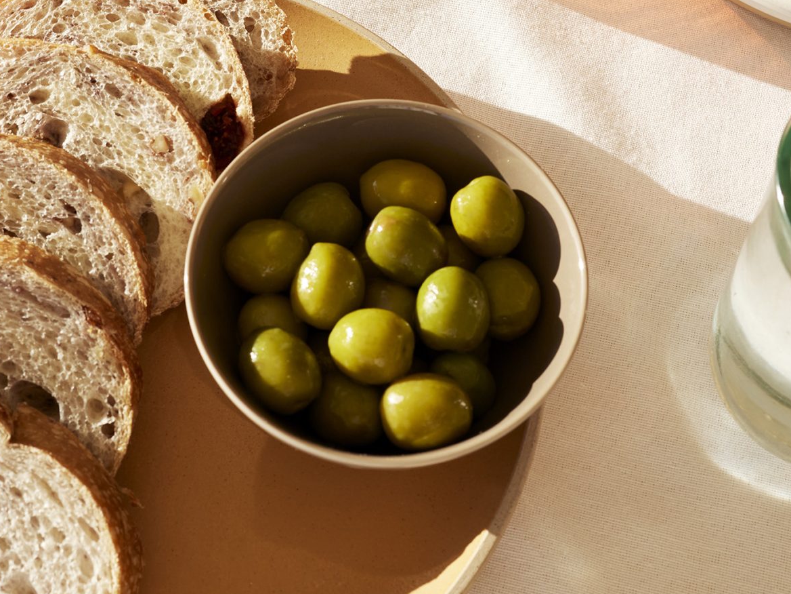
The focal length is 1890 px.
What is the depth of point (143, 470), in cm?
55.4
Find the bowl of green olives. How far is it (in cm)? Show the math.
Pixel: (387, 282)
Endpoints: (185, 268), (584, 300)
Size in the image = sqrt((584 - 185)**2 + (300 - 268)**2) = 400 px
Physical size ~ 11.4 cm
Depth = focal length * physical size / size in the image = 1890 * 11.4 / 400 = 53.9 cm
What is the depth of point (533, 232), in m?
0.548
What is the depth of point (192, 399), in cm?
56.4
